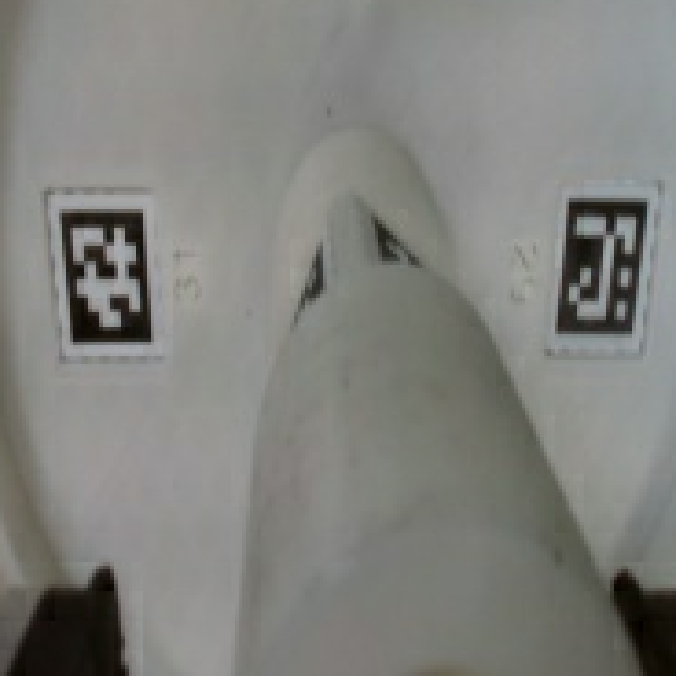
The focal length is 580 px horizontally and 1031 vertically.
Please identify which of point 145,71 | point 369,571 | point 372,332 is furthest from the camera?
point 145,71

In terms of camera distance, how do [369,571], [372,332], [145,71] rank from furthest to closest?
[145,71] > [372,332] > [369,571]

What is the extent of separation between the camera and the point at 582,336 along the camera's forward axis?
0.152 metres

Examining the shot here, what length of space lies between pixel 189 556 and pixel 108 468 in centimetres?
2.6

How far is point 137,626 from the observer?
0.540 feet

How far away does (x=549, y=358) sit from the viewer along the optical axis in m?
0.153

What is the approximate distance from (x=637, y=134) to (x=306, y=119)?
7.9cm

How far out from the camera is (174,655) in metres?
0.167

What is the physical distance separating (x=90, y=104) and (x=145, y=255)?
0.023 meters

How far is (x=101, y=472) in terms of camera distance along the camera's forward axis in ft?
0.505

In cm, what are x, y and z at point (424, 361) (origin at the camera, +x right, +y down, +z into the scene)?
(1.0, 0.2, 6.7)

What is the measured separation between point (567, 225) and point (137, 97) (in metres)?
0.105

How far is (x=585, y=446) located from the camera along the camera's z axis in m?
0.159

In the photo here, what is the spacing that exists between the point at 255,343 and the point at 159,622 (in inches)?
2.20

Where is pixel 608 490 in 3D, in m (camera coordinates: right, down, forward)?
(0.074, 0.023, 0.162)

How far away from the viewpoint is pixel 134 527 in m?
0.158

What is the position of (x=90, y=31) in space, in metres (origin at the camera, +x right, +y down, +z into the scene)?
(-0.056, -0.039, 0.129)

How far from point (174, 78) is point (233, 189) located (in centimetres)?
1.9

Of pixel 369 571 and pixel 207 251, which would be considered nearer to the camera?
pixel 369 571

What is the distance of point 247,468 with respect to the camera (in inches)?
6.14

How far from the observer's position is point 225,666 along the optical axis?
0.169 metres

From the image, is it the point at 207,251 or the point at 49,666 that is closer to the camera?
the point at 49,666

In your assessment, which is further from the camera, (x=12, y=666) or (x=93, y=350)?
(x=93, y=350)
